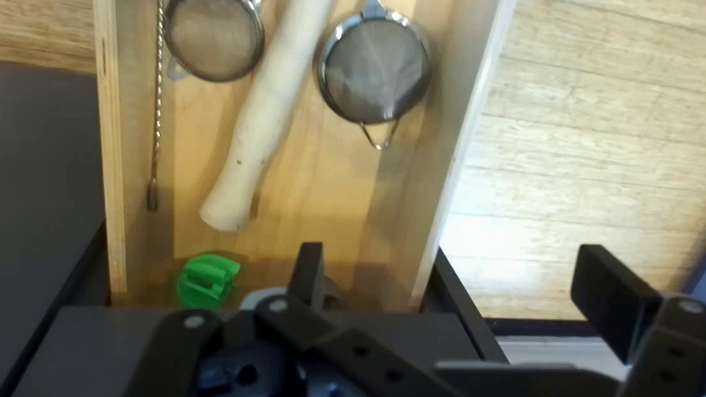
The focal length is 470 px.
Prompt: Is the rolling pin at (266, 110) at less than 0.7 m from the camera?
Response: Yes

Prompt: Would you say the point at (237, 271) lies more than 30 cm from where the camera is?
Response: Yes

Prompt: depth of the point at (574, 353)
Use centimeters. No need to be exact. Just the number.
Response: 155

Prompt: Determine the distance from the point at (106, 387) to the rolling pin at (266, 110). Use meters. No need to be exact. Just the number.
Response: 0.22

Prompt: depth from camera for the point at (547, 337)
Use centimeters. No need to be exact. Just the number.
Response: 156

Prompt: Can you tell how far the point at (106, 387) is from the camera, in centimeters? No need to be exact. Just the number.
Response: 28

